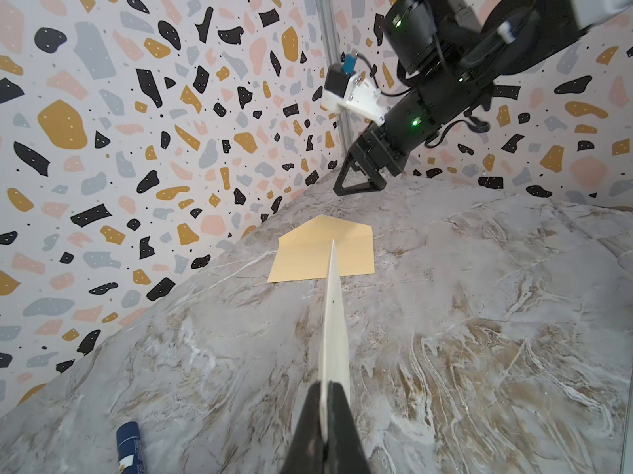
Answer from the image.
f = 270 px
Q1. Which of the surface at <467, 373> or the surface at <49, 168> is the shorter distance from the camera? Reply in plain English.
A1. The surface at <467, 373> is the nearer one.

Q2. Tell me how far into the scene the surface at <289, 351> sits, measured from the camera. Reply in plain English.
A2. The depth is 41.6 centimeters.

Q3. Find the depth of the surface at <281, 165>. Reply in plain English.
A3. I'd estimate 76.0 centimeters.

Q4. Measure how far the surface at <231, 337> and the surface at <467, 373> are from each other. Reply in plain English.
A4. I get 37.1 centimeters.

Q5. What depth does the camera see the surface at <19, 357> at? Reply in plain English.
A5. The camera is 47.4 centimeters from the surface at <19, 357>.

Q6. Straight-line distance, the surface at <19, 357> to the surface at <281, 165>? Reply in plain English.
A6. It comes to 63.2 centimeters.

Q7. Depth of the surface at <231, 337> from the viewer? Reply in plain English.
A7. 46.6 centimeters, roughly.

